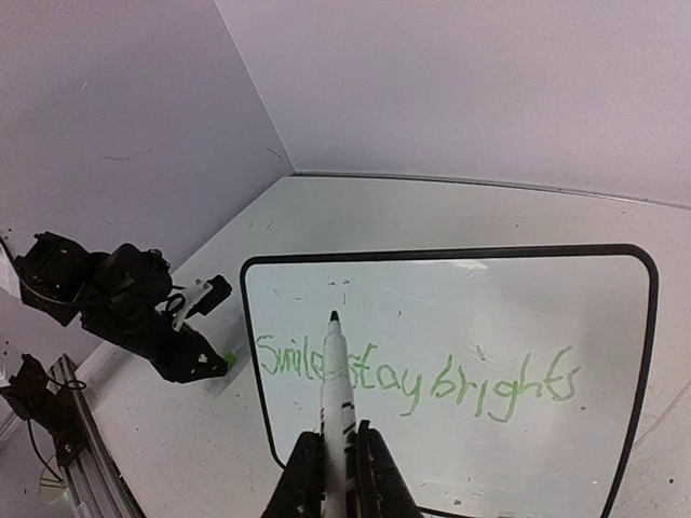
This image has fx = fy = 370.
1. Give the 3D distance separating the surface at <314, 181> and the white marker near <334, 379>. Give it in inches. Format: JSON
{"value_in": 30.9}
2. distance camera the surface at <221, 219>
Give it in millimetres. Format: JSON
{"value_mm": 910}
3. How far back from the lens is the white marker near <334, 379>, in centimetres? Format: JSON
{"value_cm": 10.7}
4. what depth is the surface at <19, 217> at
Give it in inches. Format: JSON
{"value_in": 21.2}
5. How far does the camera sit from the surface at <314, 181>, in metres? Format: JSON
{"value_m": 0.857}
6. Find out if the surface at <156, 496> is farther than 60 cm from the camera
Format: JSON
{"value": false}
